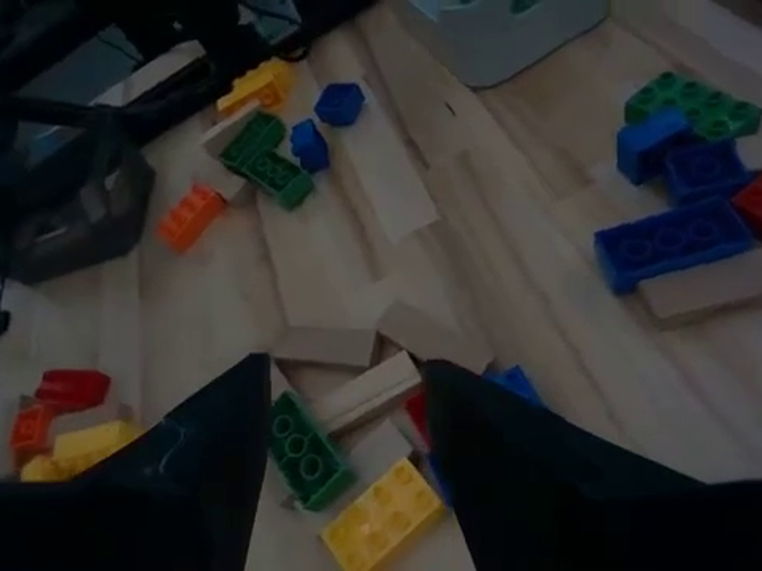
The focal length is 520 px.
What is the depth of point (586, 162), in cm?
34.6
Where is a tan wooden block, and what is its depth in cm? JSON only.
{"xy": [761, 278], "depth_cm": 25.4}
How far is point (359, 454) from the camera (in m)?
0.298
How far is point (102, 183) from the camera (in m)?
0.488
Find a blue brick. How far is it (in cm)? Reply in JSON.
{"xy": [697, 235], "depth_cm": 27.3}
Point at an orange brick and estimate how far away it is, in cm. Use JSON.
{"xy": [192, 214], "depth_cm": 47.8}
